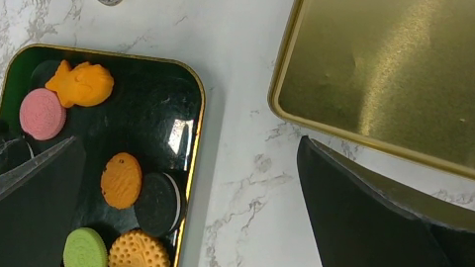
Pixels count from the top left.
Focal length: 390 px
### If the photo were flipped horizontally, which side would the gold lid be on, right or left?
Left.

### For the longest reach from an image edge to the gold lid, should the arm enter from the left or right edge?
Left.

